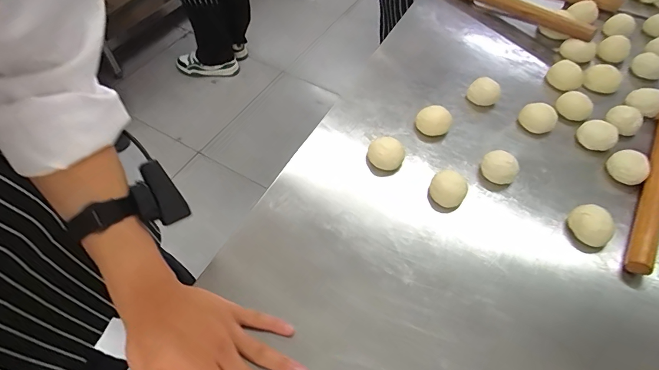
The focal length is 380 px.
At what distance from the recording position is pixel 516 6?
29.36 inches

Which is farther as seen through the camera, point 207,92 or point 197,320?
point 207,92

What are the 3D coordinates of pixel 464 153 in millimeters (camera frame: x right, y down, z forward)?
(195, -45, 553)

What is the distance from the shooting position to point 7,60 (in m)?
0.313

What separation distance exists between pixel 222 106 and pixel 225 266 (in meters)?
1.459

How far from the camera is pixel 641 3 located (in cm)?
80.0

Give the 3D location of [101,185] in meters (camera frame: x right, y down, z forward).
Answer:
(-0.211, 0.001, 0.354)

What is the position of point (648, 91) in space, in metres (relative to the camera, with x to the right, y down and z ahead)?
(0.500, -0.147, 0.601)

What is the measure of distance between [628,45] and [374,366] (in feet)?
2.279

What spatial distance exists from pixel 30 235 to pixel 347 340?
1.411 feet

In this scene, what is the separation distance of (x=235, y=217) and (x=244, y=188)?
0.116 m

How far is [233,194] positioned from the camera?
55.87 inches

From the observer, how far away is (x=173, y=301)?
36.6cm

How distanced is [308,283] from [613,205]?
1.391ft

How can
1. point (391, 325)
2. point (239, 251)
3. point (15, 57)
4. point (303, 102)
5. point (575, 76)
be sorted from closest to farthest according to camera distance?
point (15, 57) → point (391, 325) → point (239, 251) → point (575, 76) → point (303, 102)

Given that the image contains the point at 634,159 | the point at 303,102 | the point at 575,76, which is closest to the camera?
the point at 634,159

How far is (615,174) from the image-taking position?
0.537m

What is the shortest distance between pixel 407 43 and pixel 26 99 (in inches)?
49.96

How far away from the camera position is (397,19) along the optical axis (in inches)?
49.74

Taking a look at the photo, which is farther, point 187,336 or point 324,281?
point 324,281

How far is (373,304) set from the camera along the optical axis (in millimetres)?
424

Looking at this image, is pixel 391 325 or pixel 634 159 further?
pixel 634 159

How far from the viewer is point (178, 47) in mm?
2055
